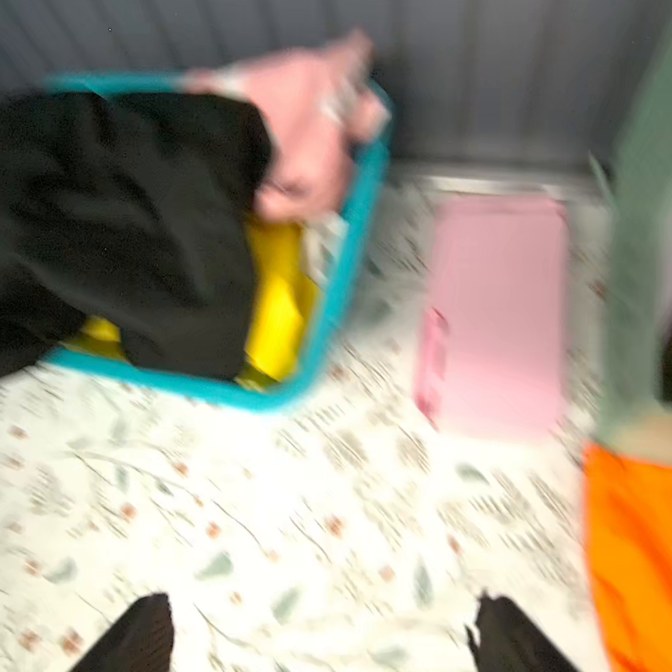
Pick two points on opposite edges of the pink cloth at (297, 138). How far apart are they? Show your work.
Physical size ≈ 10.9 cm
Edges: (275, 53), (317, 215)
Size in the image = √((317 - 275)² + (215 - 53)²) = 167 px
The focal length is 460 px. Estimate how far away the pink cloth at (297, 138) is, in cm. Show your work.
Distance = focal length × physical size / size in the image = 460 × 10.9 / 167 = 30.0 cm
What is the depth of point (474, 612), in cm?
30.7
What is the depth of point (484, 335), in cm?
35.5
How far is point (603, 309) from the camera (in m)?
0.367
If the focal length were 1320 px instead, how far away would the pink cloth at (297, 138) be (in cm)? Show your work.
Distance = focal length × physical size / size in the image = 1320 × 10.9 / 167 = 86.2 cm
